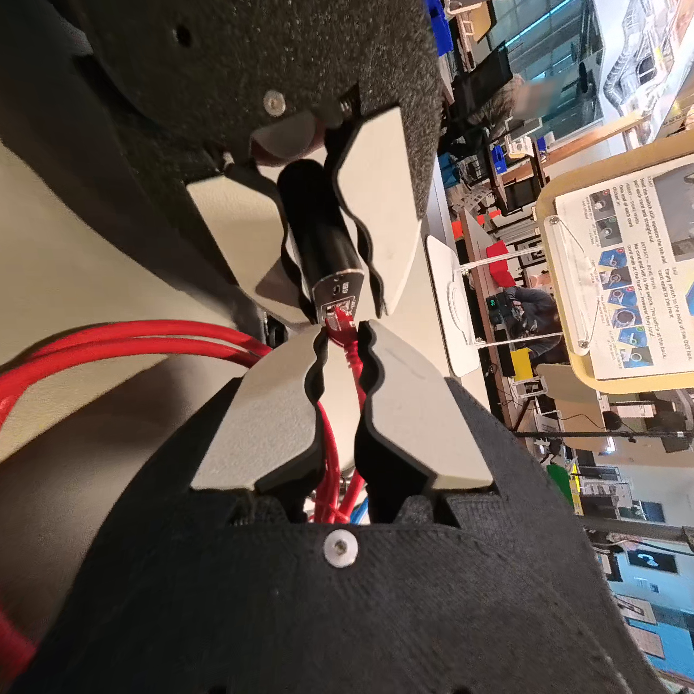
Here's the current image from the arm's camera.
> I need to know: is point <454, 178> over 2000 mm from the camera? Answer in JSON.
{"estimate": true}
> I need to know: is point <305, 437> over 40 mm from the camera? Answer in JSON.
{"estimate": true}
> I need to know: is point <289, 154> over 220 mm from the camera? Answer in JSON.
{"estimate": false}
